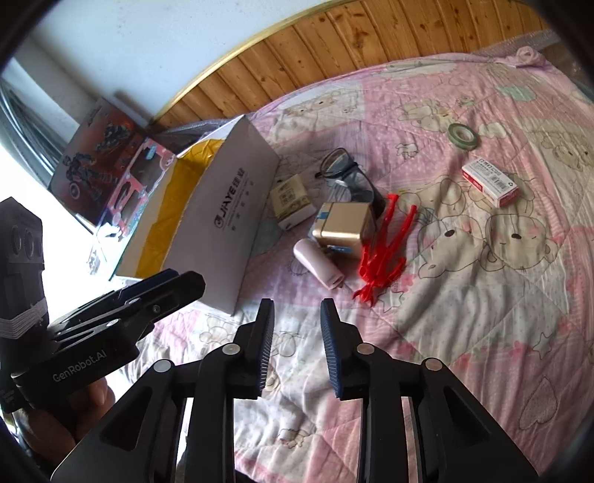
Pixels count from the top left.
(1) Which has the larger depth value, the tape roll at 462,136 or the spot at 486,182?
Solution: The tape roll at 462,136
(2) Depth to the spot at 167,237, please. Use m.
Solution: Roughly 0.439 m
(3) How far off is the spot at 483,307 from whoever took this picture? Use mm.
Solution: Roughly 148 mm
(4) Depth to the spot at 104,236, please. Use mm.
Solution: Roughly 662 mm
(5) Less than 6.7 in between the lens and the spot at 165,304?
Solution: Yes
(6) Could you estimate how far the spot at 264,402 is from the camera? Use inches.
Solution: Roughly 8.1 in
